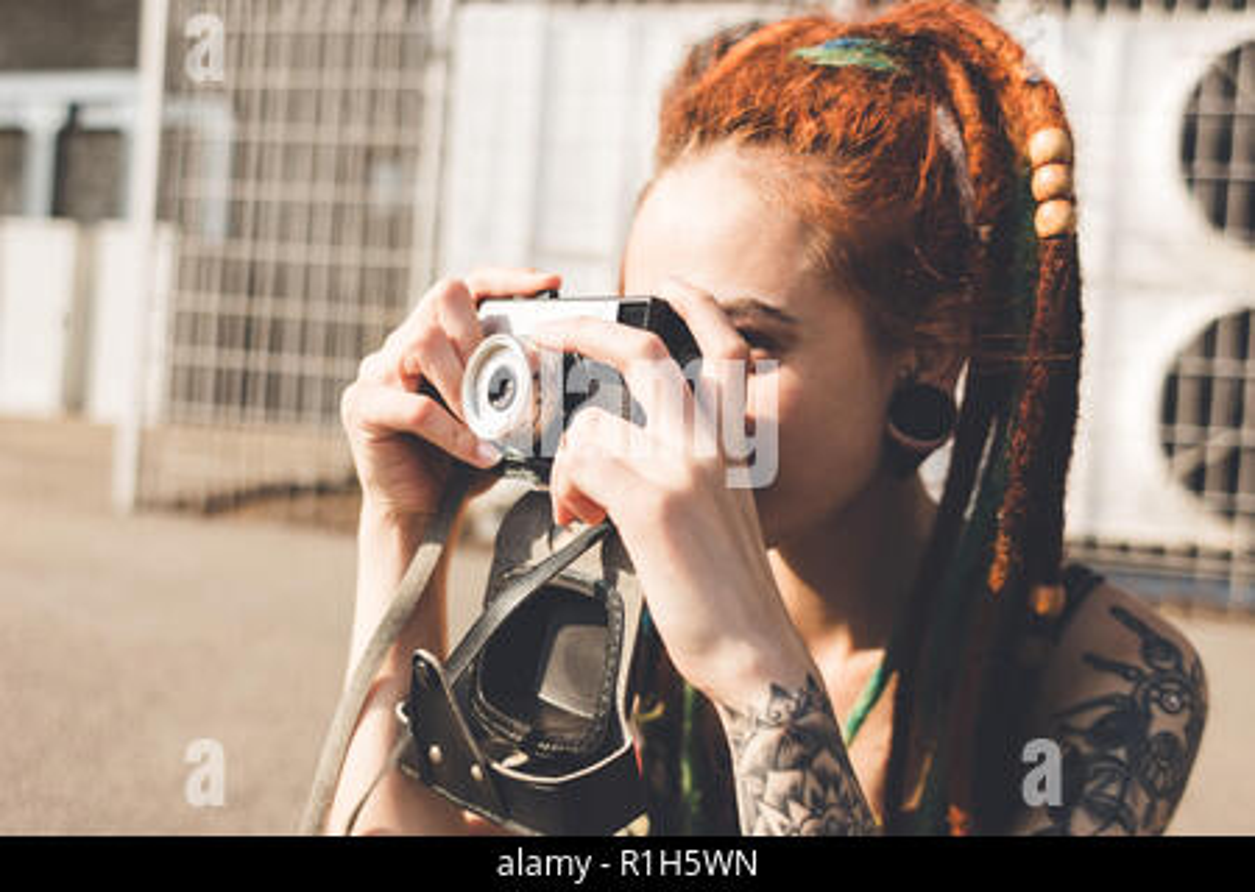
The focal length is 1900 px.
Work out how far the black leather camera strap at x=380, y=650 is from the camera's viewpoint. 86.6 centimetres
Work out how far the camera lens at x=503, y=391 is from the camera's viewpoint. 82.9 centimetres
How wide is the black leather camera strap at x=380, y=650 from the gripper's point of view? 1.0 centimetres
